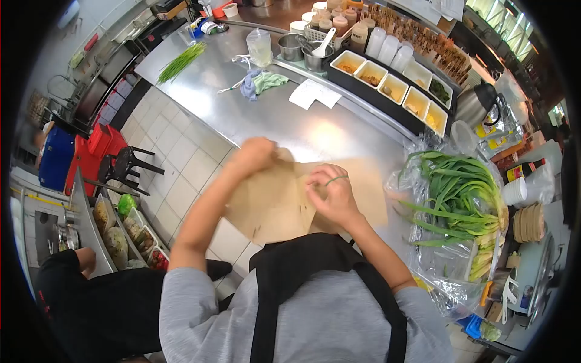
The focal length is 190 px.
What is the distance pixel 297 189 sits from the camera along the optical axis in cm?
42.4

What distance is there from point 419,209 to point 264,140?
1.583ft

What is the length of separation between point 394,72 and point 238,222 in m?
0.710

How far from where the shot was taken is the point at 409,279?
296 mm

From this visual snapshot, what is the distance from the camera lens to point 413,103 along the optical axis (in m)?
0.534

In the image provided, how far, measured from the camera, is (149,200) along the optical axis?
1511 mm

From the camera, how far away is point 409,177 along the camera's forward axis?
1.489 feet

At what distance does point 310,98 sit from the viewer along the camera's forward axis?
0.586 meters

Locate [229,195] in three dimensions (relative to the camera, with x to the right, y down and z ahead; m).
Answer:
(-0.123, 0.026, 0.343)

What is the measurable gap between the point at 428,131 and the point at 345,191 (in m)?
0.378

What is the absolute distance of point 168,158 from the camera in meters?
1.621

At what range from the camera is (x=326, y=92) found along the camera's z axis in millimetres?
594

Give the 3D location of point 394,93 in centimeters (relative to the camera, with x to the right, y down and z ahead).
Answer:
(37.0, -32.4, 55.0)

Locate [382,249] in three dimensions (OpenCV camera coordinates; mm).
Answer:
(173, 131, 314)

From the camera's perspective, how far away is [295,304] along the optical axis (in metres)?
0.221
